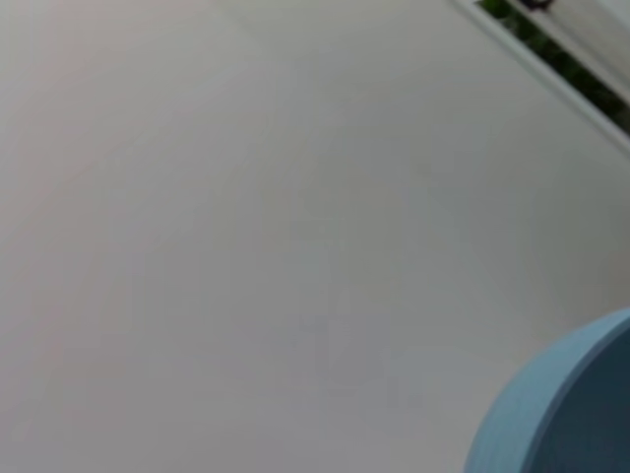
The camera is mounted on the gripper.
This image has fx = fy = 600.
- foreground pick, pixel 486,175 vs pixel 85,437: pixel 85,437
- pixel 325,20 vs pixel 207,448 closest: pixel 207,448
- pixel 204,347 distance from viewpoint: 46.0 centimetres
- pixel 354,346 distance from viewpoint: 52.9 centimetres
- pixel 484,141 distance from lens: 85.2 centimetres
